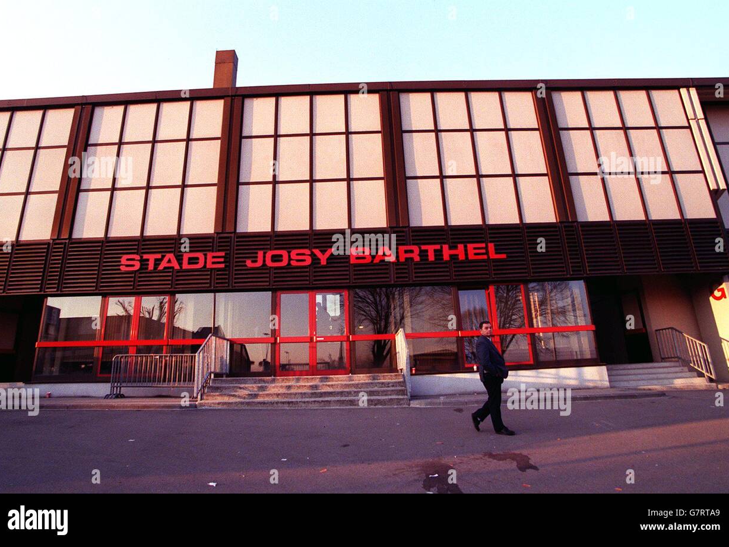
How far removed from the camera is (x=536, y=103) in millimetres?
13039

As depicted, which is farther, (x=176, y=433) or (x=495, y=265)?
(x=495, y=265)

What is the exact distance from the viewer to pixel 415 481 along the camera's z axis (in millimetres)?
4032

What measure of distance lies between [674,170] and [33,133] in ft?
66.1

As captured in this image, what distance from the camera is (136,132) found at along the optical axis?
12.7m

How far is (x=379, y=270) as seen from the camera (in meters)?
11.3

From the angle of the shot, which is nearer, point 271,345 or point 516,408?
point 516,408

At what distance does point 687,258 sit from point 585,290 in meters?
3.19

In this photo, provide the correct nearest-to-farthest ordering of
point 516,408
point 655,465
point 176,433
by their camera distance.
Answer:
point 655,465
point 176,433
point 516,408

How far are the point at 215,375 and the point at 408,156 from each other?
8.35 metres

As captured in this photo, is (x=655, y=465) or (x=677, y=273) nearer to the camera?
(x=655, y=465)

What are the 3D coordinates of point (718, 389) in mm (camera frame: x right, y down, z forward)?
(8878, 2902, 10043)

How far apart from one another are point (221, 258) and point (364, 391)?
5.61 metres

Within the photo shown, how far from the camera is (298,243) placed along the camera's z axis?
1151cm

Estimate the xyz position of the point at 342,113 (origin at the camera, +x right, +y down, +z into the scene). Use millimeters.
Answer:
(-697, -5170, 12905)

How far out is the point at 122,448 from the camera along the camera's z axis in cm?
536

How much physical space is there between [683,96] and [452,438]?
1448 cm

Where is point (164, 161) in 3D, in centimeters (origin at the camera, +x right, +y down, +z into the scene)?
(-618, -345, 1237)

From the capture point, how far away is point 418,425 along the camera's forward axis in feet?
21.8

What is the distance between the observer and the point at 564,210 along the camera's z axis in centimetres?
1185

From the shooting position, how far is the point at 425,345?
1087 centimetres

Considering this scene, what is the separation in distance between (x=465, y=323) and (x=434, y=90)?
7.61 m

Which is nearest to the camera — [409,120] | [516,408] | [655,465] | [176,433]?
[655,465]
